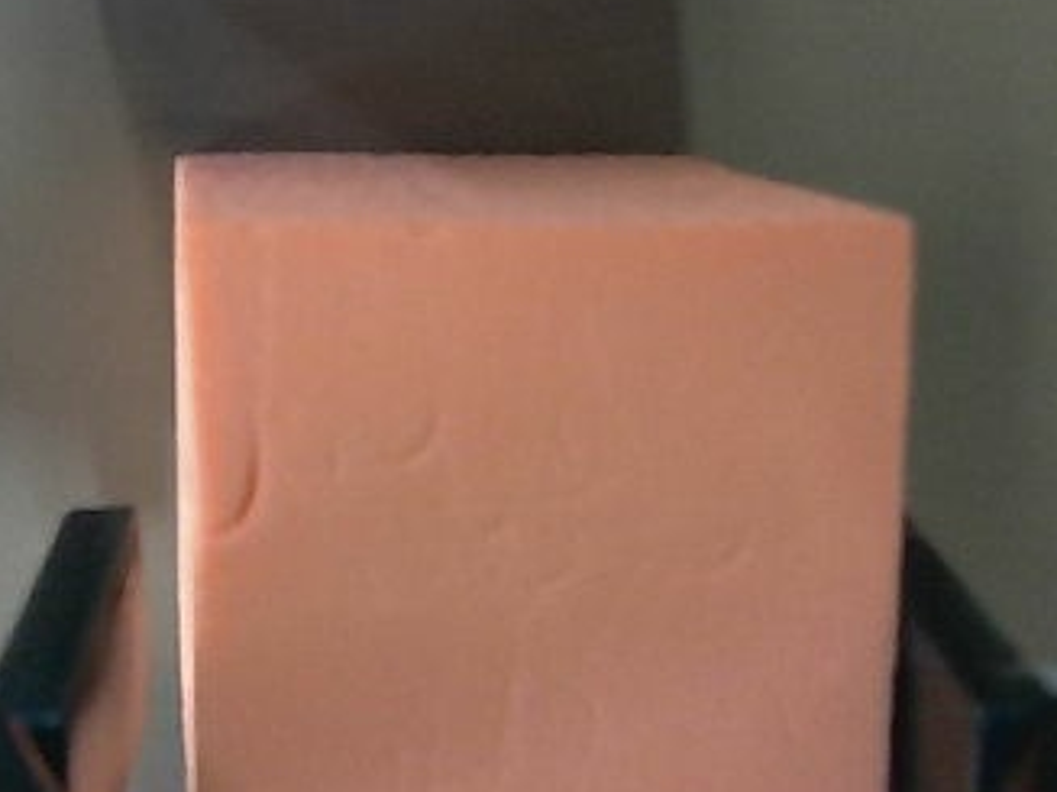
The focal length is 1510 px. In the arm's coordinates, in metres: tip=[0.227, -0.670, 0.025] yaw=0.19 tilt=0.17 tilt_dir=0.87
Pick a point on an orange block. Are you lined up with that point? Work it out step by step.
Orange block: at (547, 567)
Where the gripper would land: (484, 568)
Offset right in the picture ≈ -0.002 m
Offset up in the picture ≈ 0.014 m
Picture right, in the arm's axes = (cos(yaw), sin(yaw)) = (cos(0.19), sin(0.19)) = (0.982, 0.189)
Picture up, in the arm's axes = (-sin(yaw), cos(yaw)) = (-0.189, 0.982)
Move = offset right × picture right + offset up × picture up = -0.002 × (0.982, 0.189) + 0.014 × (-0.189, 0.982) = (-0.005, 0.013) m
Goal = tip + move = (0.227, -0.670) + (-0.005, 0.013) = (0.222, -0.657) m
Distance to move = √((-0.005)² + 0.013²) = 0.014 m
Lined up (within 0.02 m)? 0.014 < 0.02, so yes
